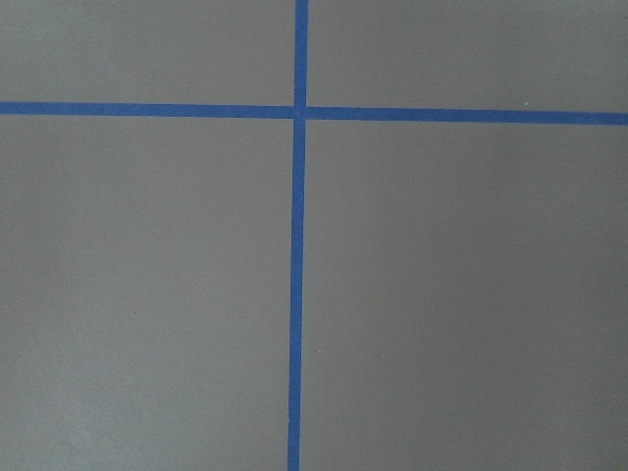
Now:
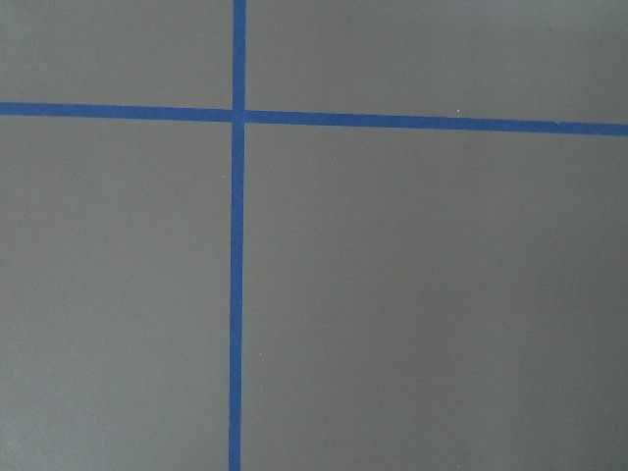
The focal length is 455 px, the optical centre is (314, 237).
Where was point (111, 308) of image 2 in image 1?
[175, 303]
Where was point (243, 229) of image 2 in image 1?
[304, 225]
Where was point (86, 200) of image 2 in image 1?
[152, 197]
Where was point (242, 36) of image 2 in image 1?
[305, 33]
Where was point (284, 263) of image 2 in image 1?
[344, 260]
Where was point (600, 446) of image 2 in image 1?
out of view
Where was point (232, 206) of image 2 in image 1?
[292, 203]
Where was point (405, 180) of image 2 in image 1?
[470, 175]
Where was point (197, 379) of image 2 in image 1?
[257, 375]
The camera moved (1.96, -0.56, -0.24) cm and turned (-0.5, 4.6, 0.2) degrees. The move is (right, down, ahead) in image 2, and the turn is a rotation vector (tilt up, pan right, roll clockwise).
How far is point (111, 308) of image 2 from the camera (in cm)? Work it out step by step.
In image 1: (175, 303)
Lens distortion: small
Without the rotation = (175, 303) rotated by (0.5, -4.6, -0.2) degrees = (134, 301)
Shift in x = 134 − 111 = 23 px
Pixels from centre = 134 − 314 = -180 px
Depth = (focal length × move right − pixels from centre × move ahead) ÷ shift = (455 × 1.96 − (-180) × (-0.24)) ÷ 23 = (891.8 − 43.2) ÷ 23 = 848.6 ÷ 23 = 36.9 cm
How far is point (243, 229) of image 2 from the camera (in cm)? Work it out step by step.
In image 1: (304, 225)
Lens distortion: small
Without the rotation = (304, 225) rotated by (0.5, -4.6, -0.2) degrees = (267, 221)
Shift in x = 267 − 243 = 24 px
Pixels from centre = 267 − 314 = -47 px
Depth = (focal length × move right − pixels from centre × move ahead) ÷ shift = (455 × 1.96 − (-47) × (-0.24)) ÷ 24 = (891.8 − 11.28) ÷ 24 = 880.52 ÷ 24 = 36.7 cm
